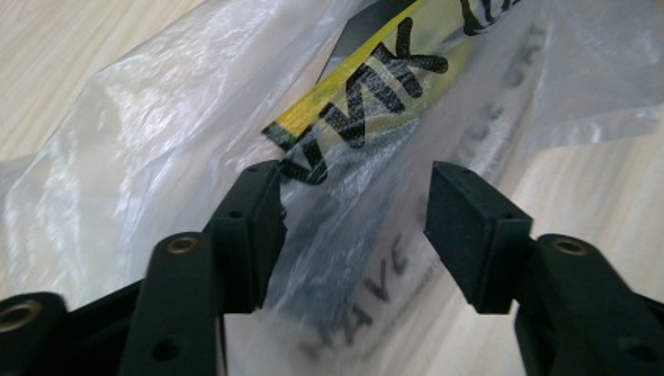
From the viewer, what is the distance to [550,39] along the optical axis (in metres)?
0.199

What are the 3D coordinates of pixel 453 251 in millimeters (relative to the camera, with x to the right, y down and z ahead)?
(33, 17, 93)

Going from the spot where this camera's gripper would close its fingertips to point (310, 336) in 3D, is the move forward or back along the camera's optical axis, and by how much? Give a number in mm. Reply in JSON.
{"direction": "forward", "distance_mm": 58}

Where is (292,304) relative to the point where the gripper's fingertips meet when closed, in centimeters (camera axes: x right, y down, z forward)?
(-3.0, 5.8, 6.3)

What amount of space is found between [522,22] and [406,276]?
16.2 centimetres

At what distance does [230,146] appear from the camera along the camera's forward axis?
0.199 metres

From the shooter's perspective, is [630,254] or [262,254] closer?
[262,254]

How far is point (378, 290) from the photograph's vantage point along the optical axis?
0.174 metres

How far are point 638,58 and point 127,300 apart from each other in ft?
0.881

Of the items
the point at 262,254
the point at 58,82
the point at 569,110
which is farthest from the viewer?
the point at 58,82

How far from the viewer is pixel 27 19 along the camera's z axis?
22.9 centimetres

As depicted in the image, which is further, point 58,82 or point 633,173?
point 58,82

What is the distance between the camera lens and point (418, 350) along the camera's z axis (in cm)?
16.5

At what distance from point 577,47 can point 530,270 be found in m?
0.191

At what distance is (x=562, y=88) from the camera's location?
0.637 ft

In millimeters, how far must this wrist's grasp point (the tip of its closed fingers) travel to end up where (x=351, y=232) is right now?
72

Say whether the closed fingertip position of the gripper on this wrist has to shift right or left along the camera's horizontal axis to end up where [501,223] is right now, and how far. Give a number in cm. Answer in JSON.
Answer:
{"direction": "right", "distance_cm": 2.7}

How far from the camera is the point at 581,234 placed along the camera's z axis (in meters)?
0.174

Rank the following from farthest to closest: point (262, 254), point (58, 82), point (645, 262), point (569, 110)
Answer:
point (58, 82) > point (569, 110) > point (645, 262) > point (262, 254)

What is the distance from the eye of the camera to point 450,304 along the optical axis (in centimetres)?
16.9

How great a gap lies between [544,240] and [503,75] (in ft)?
0.501

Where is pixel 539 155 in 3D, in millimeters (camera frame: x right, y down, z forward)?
(114, -18, 185)

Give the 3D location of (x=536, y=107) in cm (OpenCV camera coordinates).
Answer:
(11.6, -4.6, 19.2)

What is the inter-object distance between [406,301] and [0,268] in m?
0.220

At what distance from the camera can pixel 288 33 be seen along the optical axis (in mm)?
216

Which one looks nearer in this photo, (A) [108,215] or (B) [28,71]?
(A) [108,215]

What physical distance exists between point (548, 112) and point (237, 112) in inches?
7.10
